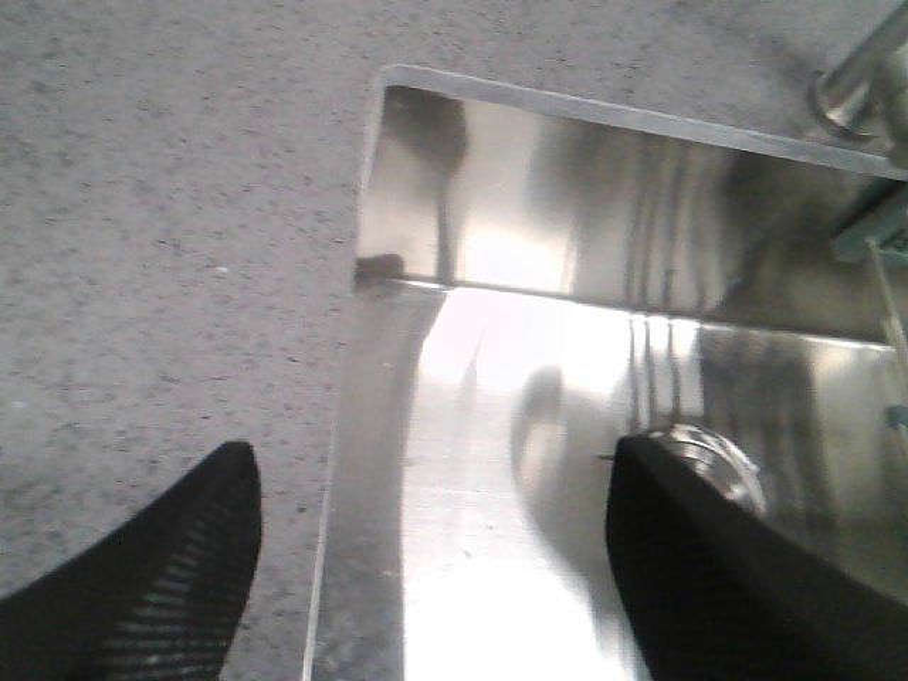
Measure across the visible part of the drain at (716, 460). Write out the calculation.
Physical size ≈ 8.9 cm
Edges: (674, 425), (764, 499)
Size in the image = sqrt((764 - 674)^2 + (499 - 425)^2) = 117 px
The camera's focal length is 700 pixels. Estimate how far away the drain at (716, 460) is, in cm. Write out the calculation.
Depth = focal length * physical size / size in the image = 700 * 8.9 / 117 = 53.2 cm
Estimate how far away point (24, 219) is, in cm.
28.3
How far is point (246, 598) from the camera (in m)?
0.11
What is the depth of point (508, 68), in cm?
39.8
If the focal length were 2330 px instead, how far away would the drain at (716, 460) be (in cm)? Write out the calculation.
Depth = focal length * physical size / size in the image = 2330 * 8.9 / 117 = 177.2 cm
